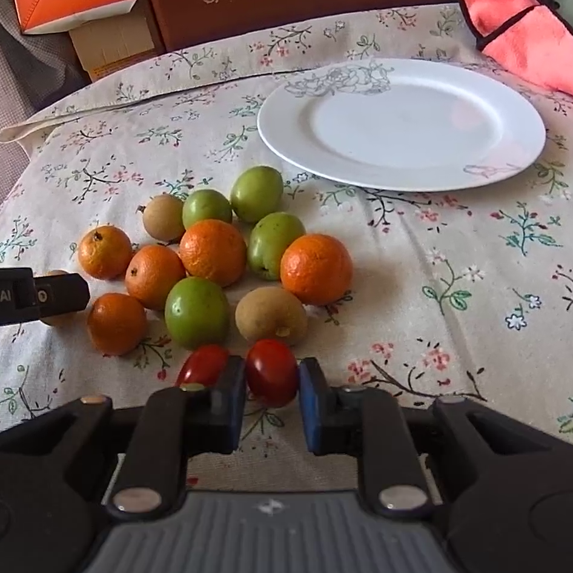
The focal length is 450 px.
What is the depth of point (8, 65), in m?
0.483
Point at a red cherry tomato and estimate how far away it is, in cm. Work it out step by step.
Position in the image: (270, 363)
Endpoints: (272, 339), (272, 406)
Span in pixels = 406 − 339 = 67 px
Physical span ≈ 2.1 cm
Distance from the camera = focal length × physical span / span in pixels = 450 × 2.1 / 67 = 14.1 cm
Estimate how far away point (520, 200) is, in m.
0.231
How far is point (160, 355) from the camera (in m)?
0.202
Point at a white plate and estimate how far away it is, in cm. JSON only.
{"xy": [418, 126], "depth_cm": 29.5}
